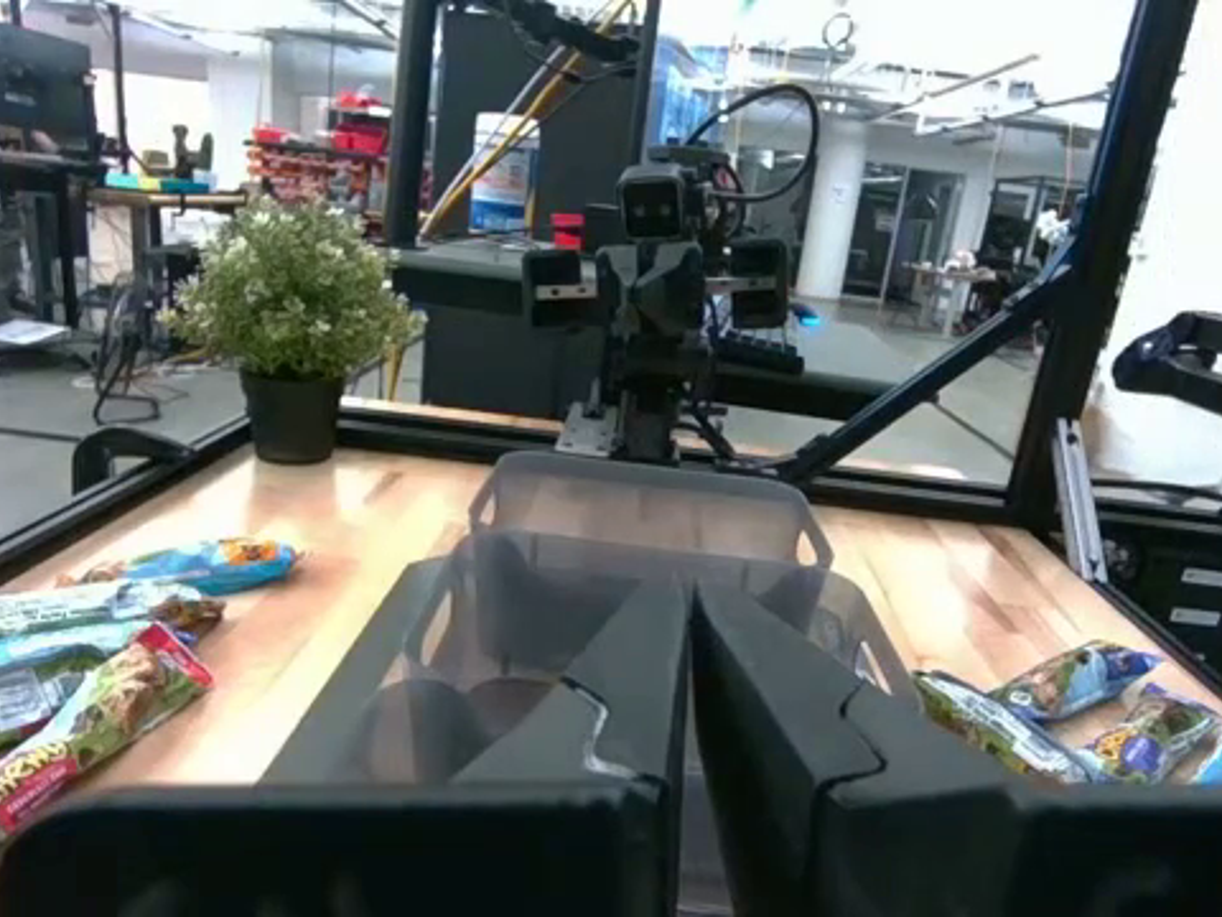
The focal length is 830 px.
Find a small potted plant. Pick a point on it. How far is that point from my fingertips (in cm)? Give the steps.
Where the fingertips would meet: at (689, 611), depth ≈ 11.0 cm
Small potted plant: at (291, 306), depth ≈ 67.5 cm
Forward = object depth - fingertip depth = 67.5 - 11.0 = 56.5 cm
Right of the fingertips ≈ -27.4 cm
Down from the fingertips ≈ -15.0 cm
Distance = √(forward² + right² + down²) = √(56.5² + (-27.4)² + (-15.0)²) = 64.6 cm
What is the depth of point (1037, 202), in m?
3.730
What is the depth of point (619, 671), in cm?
7.6
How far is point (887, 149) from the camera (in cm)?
380.8
